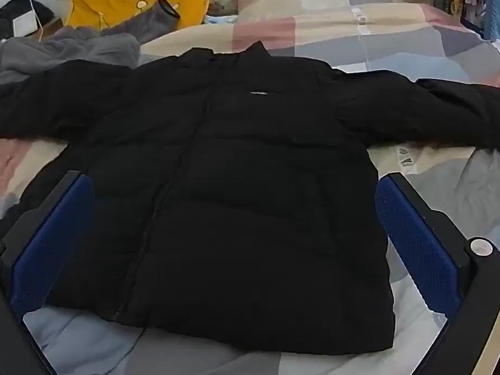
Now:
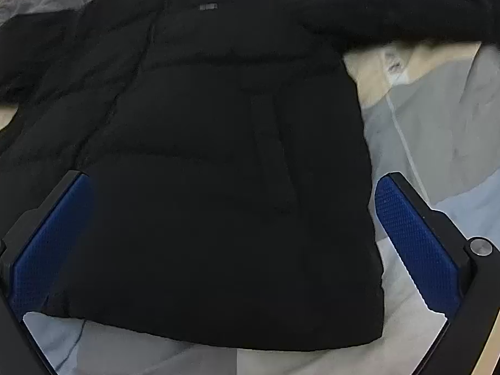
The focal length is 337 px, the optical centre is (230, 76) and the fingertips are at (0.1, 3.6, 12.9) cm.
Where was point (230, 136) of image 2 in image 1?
[282, 201]
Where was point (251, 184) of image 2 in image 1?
[299, 235]
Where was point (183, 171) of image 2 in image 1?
[247, 221]
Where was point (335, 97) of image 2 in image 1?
[362, 180]
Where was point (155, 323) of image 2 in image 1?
[217, 330]
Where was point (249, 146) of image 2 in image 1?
[297, 209]
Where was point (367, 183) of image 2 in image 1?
[383, 240]
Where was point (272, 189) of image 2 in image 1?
[314, 240]
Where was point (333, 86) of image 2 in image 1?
[360, 172]
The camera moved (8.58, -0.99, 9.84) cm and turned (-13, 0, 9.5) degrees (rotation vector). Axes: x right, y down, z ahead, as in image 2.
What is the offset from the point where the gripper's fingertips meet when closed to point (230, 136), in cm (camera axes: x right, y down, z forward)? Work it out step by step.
Match in image 1: (282, 201)
Lens distortion: too large to triangulate
Estimated depth ~ 33.2 cm
Right of the camera ~ 0.0 cm
Down from the camera ~ 6.1 cm
From the fingertips = (right, down, depth) - fingertips = (0.0, 6.1, 33.2) - (0.1, 3.6, 12.9) = (-0.1, 2.5, 20.3) cm
Between the fingers? no
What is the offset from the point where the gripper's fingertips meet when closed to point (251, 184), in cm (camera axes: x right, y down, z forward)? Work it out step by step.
Match in image 1: (299, 235)
Lens distortion: too large to triangulate
Estimated depth ~ 29.0 cm
Right of the camera ~ 1.9 cm
Down from the camera ~ 9.7 cm
From the fingertips = (right, down, depth) - fingertips = (1.9, 9.7, 29.0) - (0.1, 3.6, 12.9) = (1.8, 6.1, 16.1) cm
Between the fingers? no
